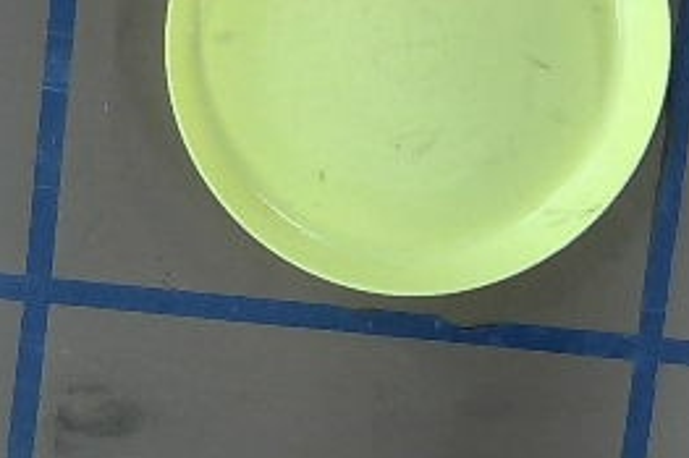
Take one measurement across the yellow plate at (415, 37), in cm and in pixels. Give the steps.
Physical size: about 18.7 cm
Edges: (163, 43), (669, 43)
Size in the image = 669 - 163 = 506 px
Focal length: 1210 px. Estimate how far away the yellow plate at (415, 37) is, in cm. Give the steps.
Depth = focal length * physical size / size in the image = 1210 * 18.7 / 506 = 44.7 cm
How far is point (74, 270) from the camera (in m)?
0.46
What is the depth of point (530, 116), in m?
0.46
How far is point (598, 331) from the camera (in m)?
0.47
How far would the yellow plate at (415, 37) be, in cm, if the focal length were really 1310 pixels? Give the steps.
Depth = focal length * physical size / size in the image = 1310 * 18.7 / 506 = 48.4 cm
